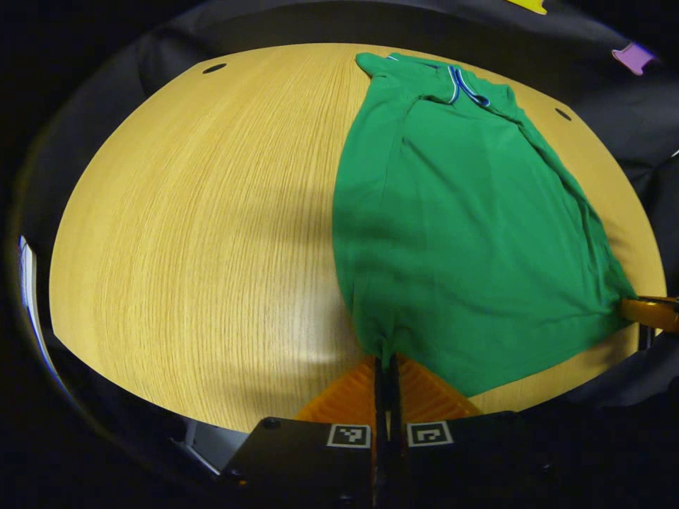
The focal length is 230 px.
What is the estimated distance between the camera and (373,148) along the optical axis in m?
0.172

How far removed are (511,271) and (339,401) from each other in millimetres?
151

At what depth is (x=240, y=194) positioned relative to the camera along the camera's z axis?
0.172 m

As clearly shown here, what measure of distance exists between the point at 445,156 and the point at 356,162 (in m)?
0.081

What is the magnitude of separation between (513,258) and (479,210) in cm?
5.0

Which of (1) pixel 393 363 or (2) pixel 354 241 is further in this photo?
(2) pixel 354 241

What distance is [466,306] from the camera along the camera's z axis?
12.7 cm

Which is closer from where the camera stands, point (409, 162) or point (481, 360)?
point (481, 360)

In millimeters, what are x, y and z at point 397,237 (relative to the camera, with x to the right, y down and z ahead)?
(38, -13, 144)

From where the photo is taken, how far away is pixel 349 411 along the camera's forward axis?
0.068m

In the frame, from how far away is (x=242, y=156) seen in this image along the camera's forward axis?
0.606 ft

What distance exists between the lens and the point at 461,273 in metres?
0.133

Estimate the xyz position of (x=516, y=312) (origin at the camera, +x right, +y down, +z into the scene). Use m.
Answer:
(0.129, 0.049, 0.122)

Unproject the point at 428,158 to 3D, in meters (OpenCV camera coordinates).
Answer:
(0.073, -0.093, 0.163)

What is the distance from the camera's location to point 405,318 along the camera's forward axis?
13.1cm

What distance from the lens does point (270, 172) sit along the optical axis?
17.7 cm

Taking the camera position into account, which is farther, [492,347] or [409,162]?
[409,162]

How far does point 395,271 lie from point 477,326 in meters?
0.072

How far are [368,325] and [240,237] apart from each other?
11.7cm

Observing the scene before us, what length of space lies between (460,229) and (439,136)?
0.116 metres

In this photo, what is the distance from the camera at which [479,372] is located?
0.370ft
